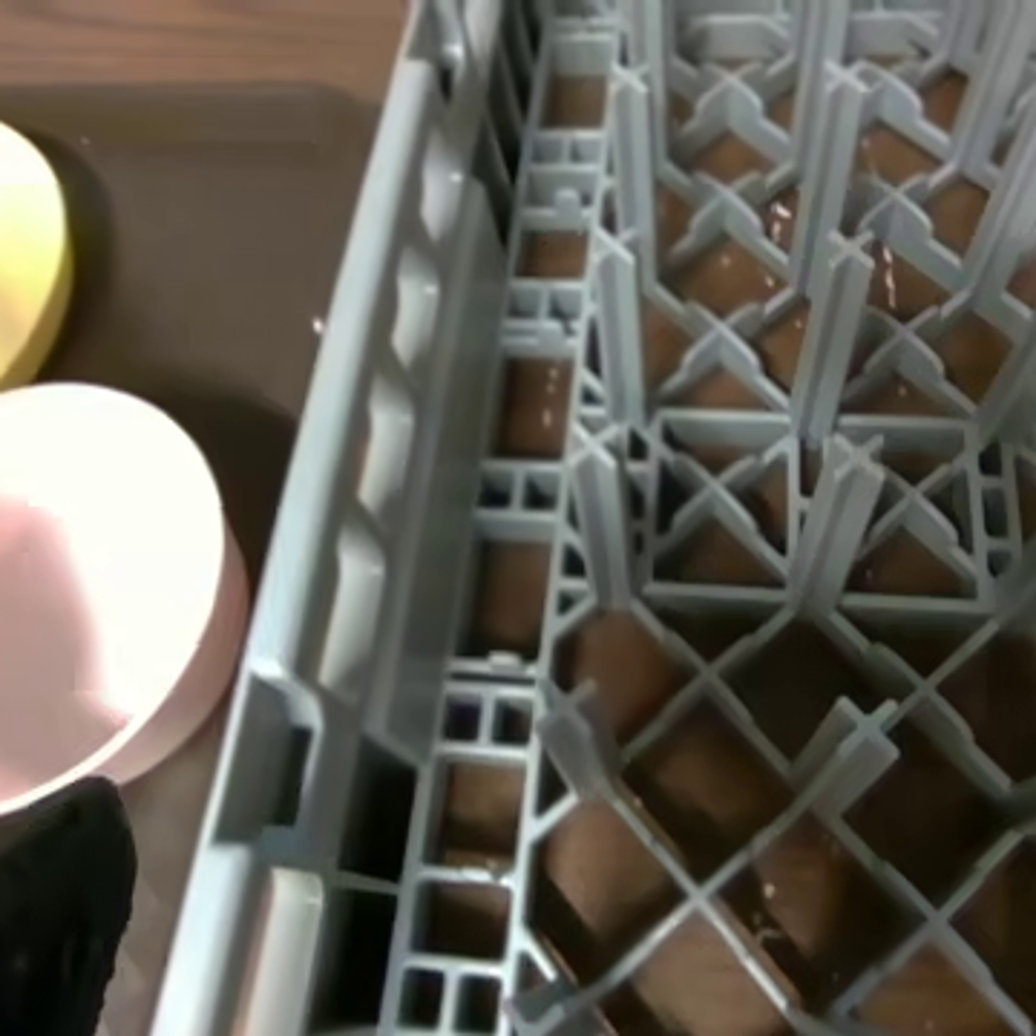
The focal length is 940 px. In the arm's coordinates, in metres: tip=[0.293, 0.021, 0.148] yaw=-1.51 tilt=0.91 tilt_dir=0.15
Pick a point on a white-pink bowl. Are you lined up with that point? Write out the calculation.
White-pink bowl: at (15, 608)
Going straight down, the gripper lands at: (644, 935)
Error right in the picture ≈ -0.189 m
Error up in the picture ≈ 0.090 m
Picture right, in the arm's axes = (cos(yaw), sin(yaw)) = (cos(-1.51), sin(-1.51)) = (0.061, -0.998)
Picture up, in the arm's axes = (-sin(yaw), cos(yaw)) = (0.998, 0.061)
Move = error right × picture right + error up × picture up = -0.189 × (0.061, -0.998) + 0.090 × (0.998, 0.061) = (0.078, 0.194) m
Target = tip + move = (0.293, 0.021) + (0.078, 0.194) = (0.371, 0.215) m
Distance to move = √(0.078² + 0.194²) = 0.209 m
Lined up (within 0.02 m)? 0.209 ≥ 0.02, so no
